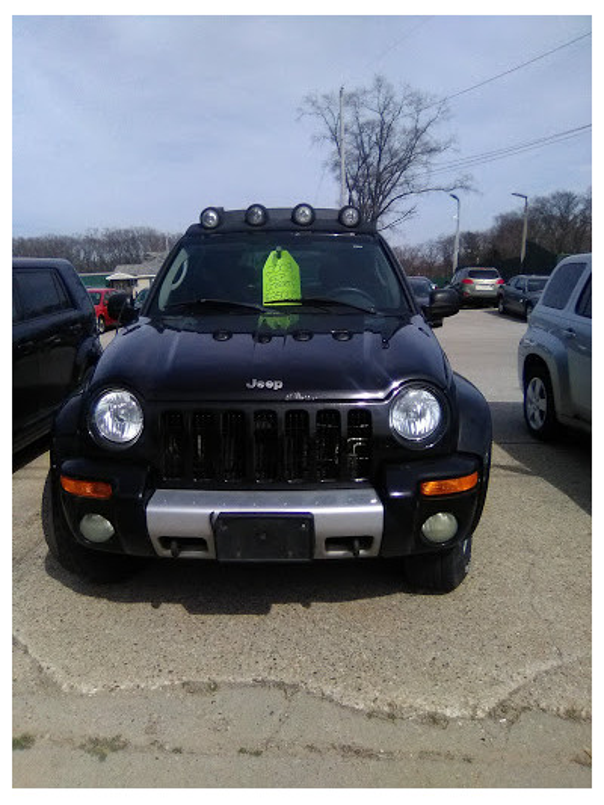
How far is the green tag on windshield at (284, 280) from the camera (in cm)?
352.5
